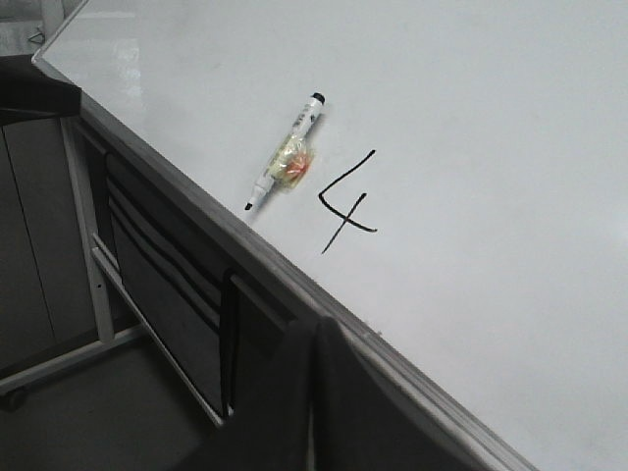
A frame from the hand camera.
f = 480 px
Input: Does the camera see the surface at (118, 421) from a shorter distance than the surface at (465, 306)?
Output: no
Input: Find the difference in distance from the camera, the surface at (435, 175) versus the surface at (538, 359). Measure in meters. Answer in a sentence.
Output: The depth of the surface at (435, 175) exceeds that of the surface at (538, 359) by 0.086 m.
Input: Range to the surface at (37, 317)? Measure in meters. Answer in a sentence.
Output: The distance from the camera to the surface at (37, 317) is 1.174 m.
